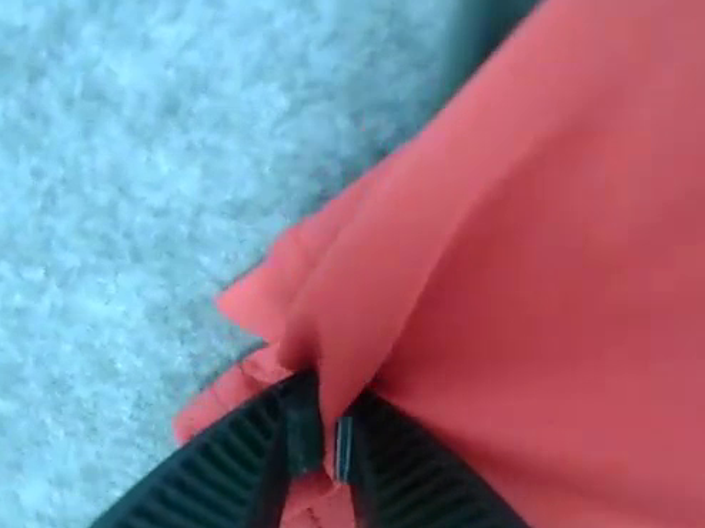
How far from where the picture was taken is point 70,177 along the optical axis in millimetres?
107

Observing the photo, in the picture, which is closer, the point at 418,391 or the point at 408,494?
the point at 408,494

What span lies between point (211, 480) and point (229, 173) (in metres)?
0.048

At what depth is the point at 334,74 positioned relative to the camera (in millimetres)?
97

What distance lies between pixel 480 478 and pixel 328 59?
68 mm

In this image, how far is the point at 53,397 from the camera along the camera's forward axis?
0.126 meters

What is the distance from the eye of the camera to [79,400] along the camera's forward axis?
12.6 cm

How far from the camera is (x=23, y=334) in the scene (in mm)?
120

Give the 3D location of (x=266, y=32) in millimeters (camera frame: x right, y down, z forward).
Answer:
(-12, -34, 95)

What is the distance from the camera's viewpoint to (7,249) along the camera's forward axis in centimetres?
11.3

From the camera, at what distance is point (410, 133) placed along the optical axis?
3.93 inches

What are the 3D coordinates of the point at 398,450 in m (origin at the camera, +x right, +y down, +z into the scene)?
(0.008, 0.031, 0.105)

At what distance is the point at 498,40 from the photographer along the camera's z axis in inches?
3.70

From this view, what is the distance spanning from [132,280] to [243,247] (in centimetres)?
2.1

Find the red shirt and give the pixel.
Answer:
[582, 277]

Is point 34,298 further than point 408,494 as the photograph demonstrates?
Yes

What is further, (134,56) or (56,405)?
(56,405)
